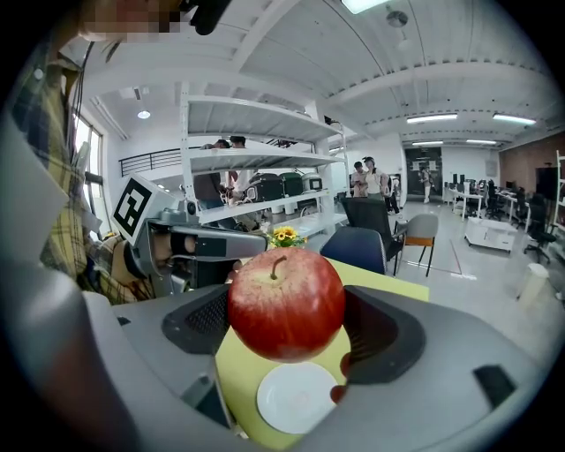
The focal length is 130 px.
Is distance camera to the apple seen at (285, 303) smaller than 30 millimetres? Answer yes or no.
No
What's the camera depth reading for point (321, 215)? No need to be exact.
2155 millimetres
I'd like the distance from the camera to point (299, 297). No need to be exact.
62 millimetres
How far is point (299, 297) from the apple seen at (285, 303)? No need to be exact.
8 millimetres
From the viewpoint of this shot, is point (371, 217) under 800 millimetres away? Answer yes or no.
No
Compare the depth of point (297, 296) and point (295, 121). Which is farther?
Point (295, 121)
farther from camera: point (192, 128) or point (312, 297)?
Point (192, 128)
